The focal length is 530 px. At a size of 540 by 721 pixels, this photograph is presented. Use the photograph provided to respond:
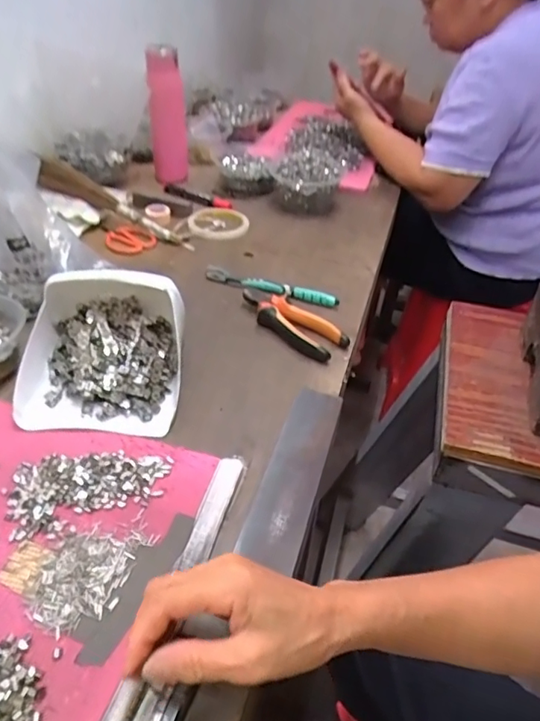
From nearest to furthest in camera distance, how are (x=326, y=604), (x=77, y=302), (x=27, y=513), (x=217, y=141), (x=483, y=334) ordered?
1. (x=326, y=604)
2. (x=27, y=513)
3. (x=77, y=302)
4. (x=483, y=334)
5. (x=217, y=141)

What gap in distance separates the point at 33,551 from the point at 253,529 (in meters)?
0.17

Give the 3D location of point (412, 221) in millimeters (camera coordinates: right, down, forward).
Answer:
(299, -291, 1118)

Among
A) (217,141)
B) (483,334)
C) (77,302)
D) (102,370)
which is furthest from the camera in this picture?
(217,141)

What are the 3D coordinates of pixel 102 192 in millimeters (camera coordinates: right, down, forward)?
(-259, -260, 826)

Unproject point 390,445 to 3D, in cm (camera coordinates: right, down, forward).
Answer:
(22.7, 16.1, 100.5)

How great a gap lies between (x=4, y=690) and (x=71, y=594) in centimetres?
6.7

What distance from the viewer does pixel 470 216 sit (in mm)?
1117

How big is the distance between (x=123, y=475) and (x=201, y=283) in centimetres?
35.3

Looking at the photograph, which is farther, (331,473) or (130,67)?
(331,473)

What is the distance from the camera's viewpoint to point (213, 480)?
0.46 m

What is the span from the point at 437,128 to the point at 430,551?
80.4 centimetres

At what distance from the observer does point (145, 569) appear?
0.39m

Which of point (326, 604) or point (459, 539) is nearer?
point (326, 604)

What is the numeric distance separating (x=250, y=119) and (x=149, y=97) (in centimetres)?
27.3

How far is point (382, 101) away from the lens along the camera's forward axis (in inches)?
51.77

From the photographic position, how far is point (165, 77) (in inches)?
34.72

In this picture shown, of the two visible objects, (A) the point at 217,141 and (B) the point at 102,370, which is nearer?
(B) the point at 102,370

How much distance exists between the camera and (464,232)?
3.687ft

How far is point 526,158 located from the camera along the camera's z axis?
103.5 cm

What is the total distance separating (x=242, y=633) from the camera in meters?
0.30

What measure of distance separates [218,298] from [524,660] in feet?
1.68

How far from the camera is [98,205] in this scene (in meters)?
0.83
